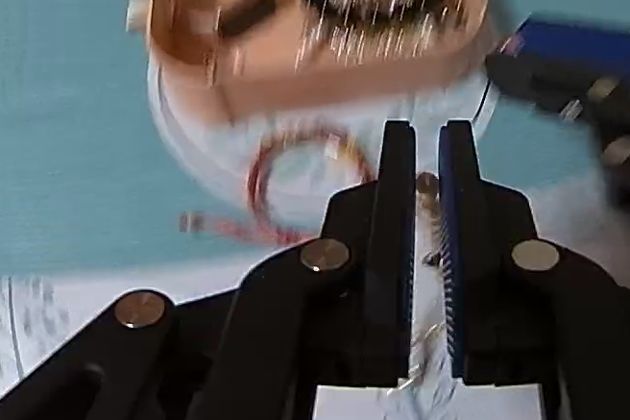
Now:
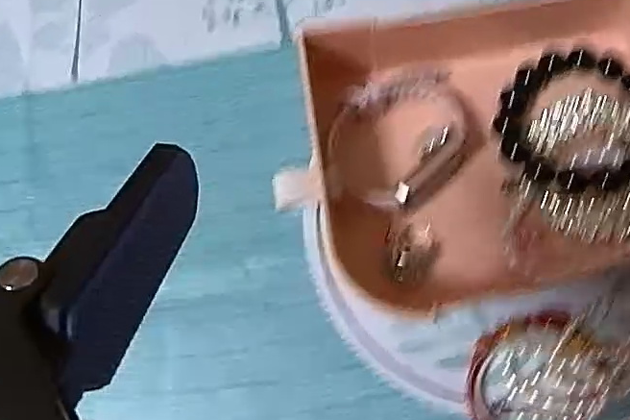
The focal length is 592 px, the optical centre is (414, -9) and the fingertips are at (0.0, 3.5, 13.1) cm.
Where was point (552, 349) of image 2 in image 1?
[322, 157]
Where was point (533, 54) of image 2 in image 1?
out of view
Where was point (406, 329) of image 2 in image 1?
[212, 134]
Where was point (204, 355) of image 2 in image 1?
[57, 148]
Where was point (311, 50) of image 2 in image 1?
out of view
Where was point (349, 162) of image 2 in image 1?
[183, 1]
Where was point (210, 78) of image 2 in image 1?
out of view
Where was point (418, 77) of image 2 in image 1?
out of view
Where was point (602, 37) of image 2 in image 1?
out of view
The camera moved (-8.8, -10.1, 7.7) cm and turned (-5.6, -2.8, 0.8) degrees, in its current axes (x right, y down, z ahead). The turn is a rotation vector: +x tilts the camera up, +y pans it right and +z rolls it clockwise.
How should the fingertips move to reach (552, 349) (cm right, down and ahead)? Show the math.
Match in image 1: (322, 157)
Lens distortion: too large to triangulate
Estimated depth ≈ 22.0 cm
Right of the camera ≈ 6.1 cm
Down from the camera ≈ 15.7 cm
Offset = (right, down, depth) - fingertips = (6.1, 15.7, 22.0) - (0.0, 3.5, 13.1) = (6.1, 12.2, 8.9) cm
Would closing now pinch that exact spot? no
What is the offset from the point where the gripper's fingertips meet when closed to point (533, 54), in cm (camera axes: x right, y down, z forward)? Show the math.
Match in image 1: out of view, so can't triangulate
Estimated depth ≈ 30.4 cm
Right of the camera = (x - centre x) · depth / focal length = (533 - 414) · 30.4 / 592 = 6.1 cm
Down from the camera = (y - centre y) · depth / focal length = (54 - (-9)) · 30.4 / 592 = 3.2 cm
Offset = (right, down, depth) - fingertips = (6.1, 3.2, 30.4) - (0.0, 3.5, 13.1) = (6.1, -0.3, 17.3) cm
Would closing now pinch that exact spot? no
